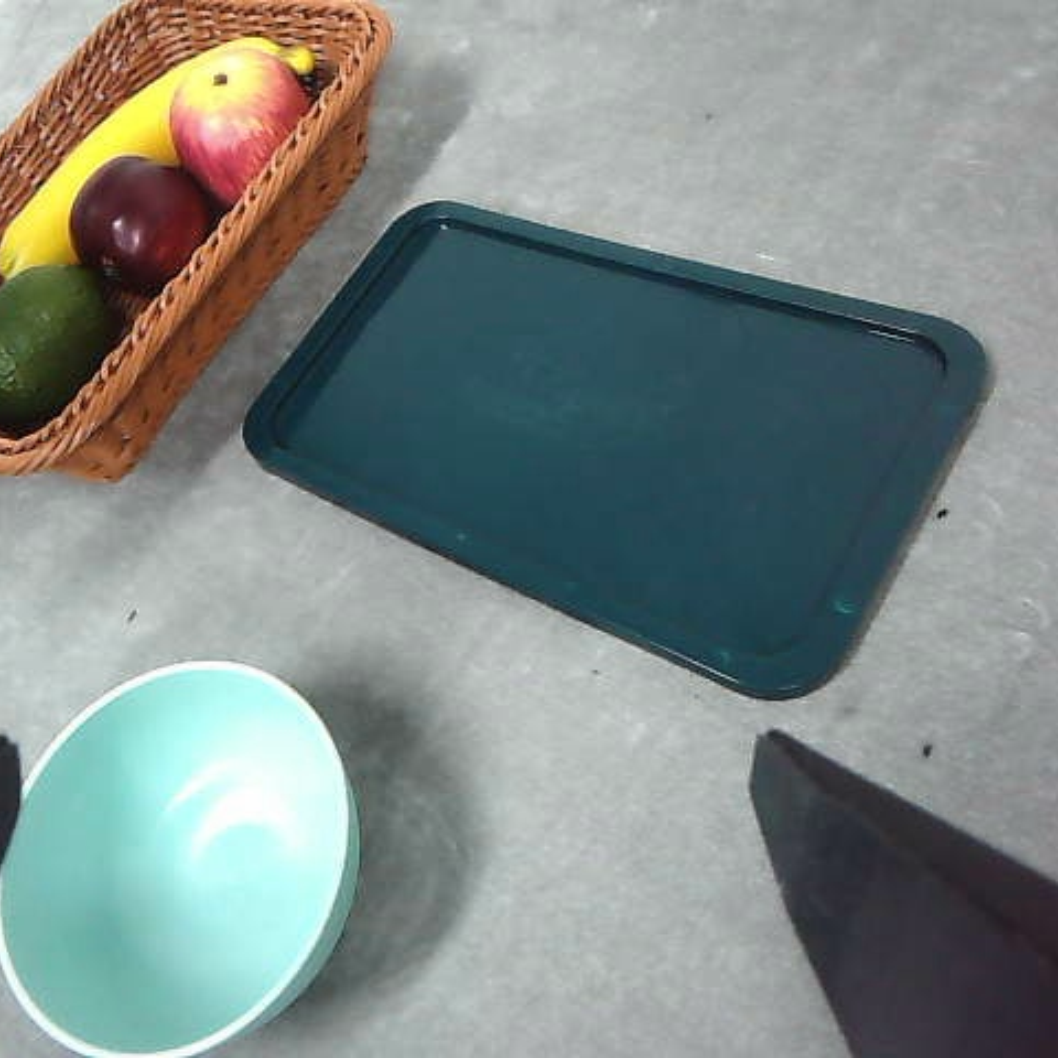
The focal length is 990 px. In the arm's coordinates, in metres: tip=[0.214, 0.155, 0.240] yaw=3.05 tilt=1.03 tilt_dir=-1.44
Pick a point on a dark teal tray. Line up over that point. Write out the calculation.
Dark teal tray: at (693, 452)
Going straight down, the gripper lands at: (642, 1040)
Gap right in the picture ≈ 0.050 m
Gap up in the picture ≈ 0.195 m
Picture right, in the arm's axes = (cos(yaw), sin(yaw)) = (cos(3.05), sin(3.05)) = (-0.996, 0.091)
Picture up, in the arm's axes = (-sin(yaw), cos(yaw)) = (-0.091, -0.996)
Move = gap right · picture right + gap up · picture up = 0.050 · (-0.996, 0.091) + 0.195 · (-0.091, -0.996) = (-0.068, -0.190) m
Goal = tip + move = (0.214, 0.155) + (-0.068, -0.190) = (0.146, -0.035) m
Distance to move = √((-0.068)² + (-0.190)²) = 0.202 m
Lined up already (within 0.02 m)? 0.202 ≥ 0.02, so no
